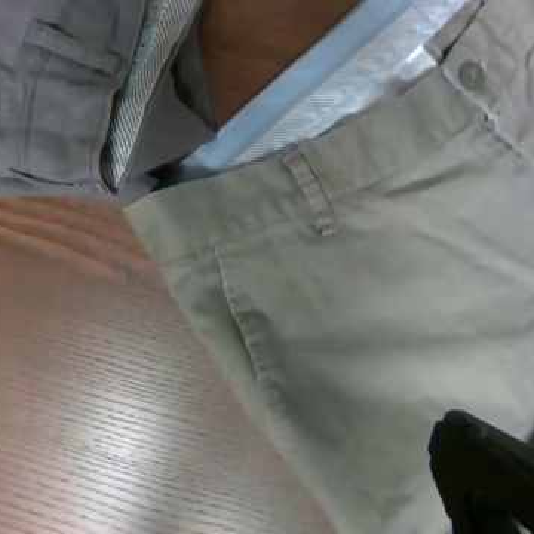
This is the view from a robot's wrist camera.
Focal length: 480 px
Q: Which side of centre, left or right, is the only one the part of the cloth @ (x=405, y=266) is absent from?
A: left
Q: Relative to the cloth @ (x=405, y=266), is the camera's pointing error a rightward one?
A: no
